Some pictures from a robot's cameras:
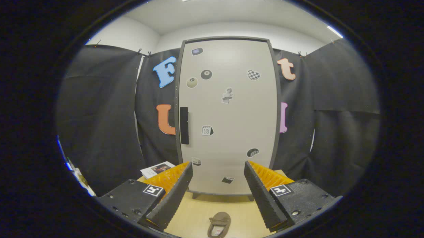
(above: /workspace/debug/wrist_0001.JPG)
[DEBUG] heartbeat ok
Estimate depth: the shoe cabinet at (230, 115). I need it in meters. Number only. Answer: 0.381
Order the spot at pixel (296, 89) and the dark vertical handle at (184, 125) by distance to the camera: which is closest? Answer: dark vertical handle at (184, 125)
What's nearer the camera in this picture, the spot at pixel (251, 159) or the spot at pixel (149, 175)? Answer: spot at pixel (251, 159)
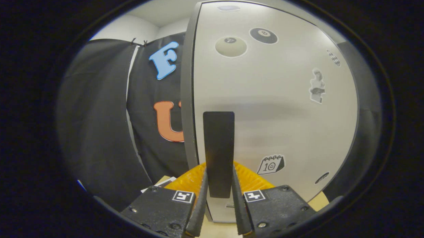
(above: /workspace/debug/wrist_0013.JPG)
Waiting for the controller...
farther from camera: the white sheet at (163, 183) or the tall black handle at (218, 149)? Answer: white sheet
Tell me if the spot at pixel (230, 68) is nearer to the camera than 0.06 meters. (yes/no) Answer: no
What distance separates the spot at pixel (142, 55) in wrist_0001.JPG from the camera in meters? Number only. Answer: 0.935
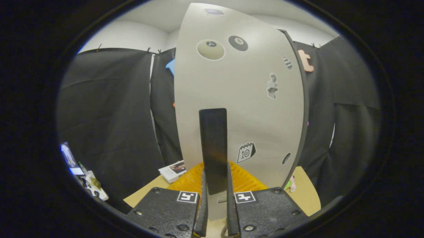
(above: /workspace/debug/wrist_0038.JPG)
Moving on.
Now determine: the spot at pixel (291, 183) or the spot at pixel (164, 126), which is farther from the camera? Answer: spot at pixel (164, 126)
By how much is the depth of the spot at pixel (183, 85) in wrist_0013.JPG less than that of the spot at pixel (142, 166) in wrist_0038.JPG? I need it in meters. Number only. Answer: 0.764
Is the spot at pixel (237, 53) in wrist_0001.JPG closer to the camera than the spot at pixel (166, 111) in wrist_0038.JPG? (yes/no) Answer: yes
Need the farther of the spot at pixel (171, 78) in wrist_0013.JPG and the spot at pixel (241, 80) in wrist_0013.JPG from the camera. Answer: spot at pixel (171, 78) in wrist_0013.JPG
